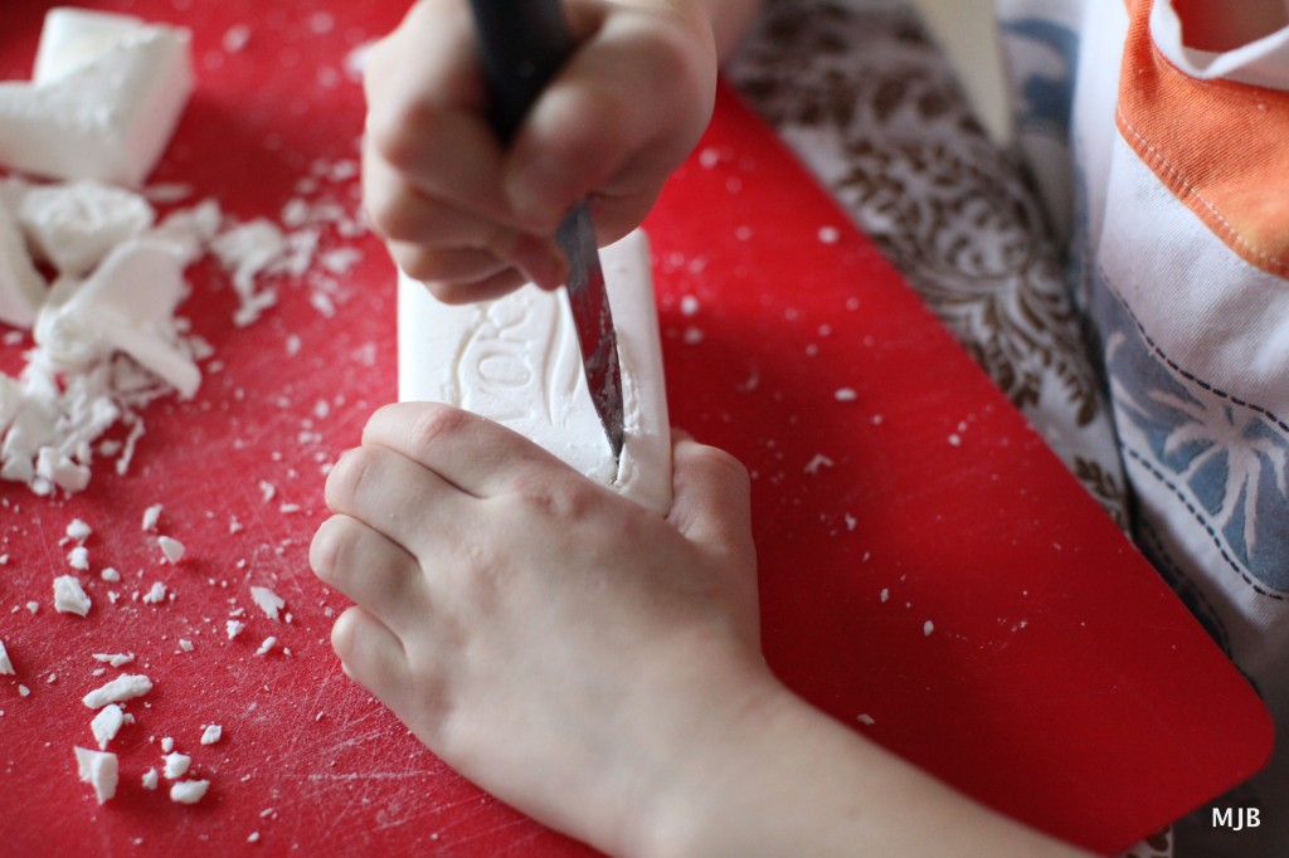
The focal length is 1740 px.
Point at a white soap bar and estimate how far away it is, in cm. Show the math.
Pixel: (548, 371)
Opposite edges: (398, 315), (666, 418)
Span in pixels = √((666 - 398)² + (418 - 315)²) = 287 px
Actual span ≈ 5.8 cm
Depth = focal length · actual span / span in pixels = 1740 · 5.8 / 287 = 35.2 cm
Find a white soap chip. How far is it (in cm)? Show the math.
Pixel: (82, 222)
Opposite edges: (23, 227), (155, 215)
Span in pixels = √((155 - 23)² + (227 - 215)²) = 133 px
Actual span ≈ 3.0 cm
Depth = focal length · actual span / span in pixels = 1740 · 3.0 / 133 = 39.2 cm
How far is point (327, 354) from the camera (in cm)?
38.3
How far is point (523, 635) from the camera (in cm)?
31.4
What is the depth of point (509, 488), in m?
0.326
